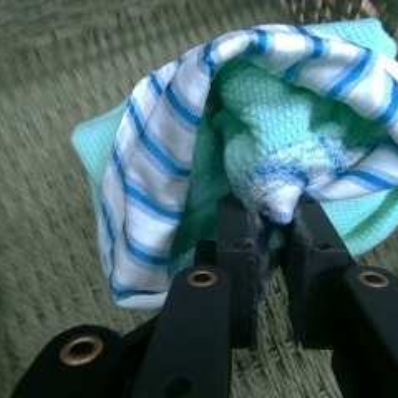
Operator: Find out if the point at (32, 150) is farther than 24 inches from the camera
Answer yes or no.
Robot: no
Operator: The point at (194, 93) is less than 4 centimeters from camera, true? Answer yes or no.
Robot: no
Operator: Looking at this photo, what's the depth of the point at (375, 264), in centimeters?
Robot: 20.4 centimeters
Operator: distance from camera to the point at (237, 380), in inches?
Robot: 7.5 inches
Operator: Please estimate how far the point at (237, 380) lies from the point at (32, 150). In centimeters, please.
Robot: 19.4 centimeters
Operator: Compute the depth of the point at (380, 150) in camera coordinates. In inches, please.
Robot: 3.5 inches
